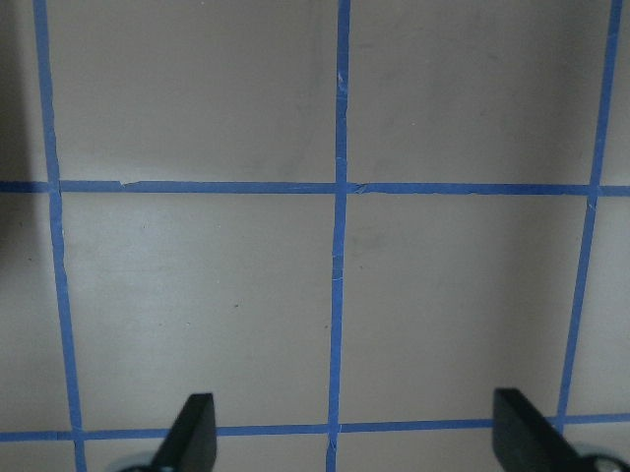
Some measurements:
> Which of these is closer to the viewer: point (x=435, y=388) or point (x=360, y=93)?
Point (x=360, y=93).
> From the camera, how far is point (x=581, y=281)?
18.0 inches.
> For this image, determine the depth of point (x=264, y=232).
16.7 inches.
